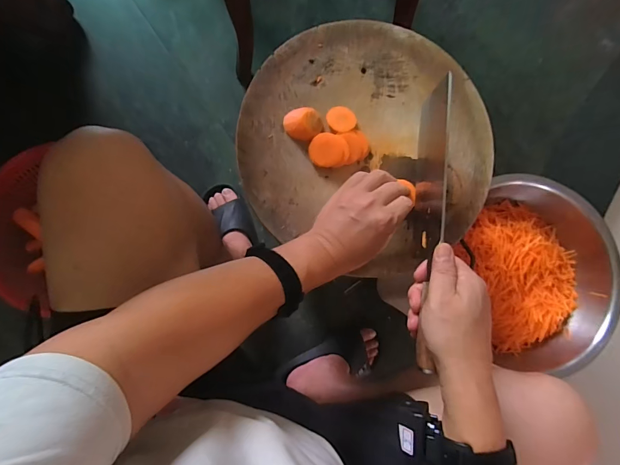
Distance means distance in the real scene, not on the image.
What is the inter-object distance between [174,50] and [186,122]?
192 mm

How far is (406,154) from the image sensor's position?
1.609 ft

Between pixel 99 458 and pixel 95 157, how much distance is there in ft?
0.899

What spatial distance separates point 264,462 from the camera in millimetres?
291

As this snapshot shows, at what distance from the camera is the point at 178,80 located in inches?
35.54

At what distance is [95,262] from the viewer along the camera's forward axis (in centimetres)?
36.9

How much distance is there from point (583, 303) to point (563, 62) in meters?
0.698

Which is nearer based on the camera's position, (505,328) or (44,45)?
(505,328)

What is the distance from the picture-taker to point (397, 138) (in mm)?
492

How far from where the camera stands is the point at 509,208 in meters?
0.706

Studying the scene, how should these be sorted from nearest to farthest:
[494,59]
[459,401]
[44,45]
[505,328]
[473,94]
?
1. [459,401]
2. [473,94]
3. [505,328]
4. [44,45]
5. [494,59]

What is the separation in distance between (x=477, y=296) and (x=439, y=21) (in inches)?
37.20

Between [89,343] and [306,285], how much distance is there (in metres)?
0.199

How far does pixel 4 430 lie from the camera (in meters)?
0.174

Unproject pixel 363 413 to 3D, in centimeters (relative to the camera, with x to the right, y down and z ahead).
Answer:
(7.2, 24.2, 48.8)

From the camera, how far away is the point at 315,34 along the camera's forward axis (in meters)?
0.491

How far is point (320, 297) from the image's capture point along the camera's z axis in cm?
88.8

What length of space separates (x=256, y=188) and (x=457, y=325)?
0.284m

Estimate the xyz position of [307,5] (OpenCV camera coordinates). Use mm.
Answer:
(-6, -600, 960)

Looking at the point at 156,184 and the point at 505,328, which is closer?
the point at 156,184

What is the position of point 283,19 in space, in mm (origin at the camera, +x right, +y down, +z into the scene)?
(-70, -551, 944)

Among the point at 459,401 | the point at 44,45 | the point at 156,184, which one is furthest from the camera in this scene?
the point at 44,45

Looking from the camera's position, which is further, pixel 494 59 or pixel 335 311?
pixel 494 59
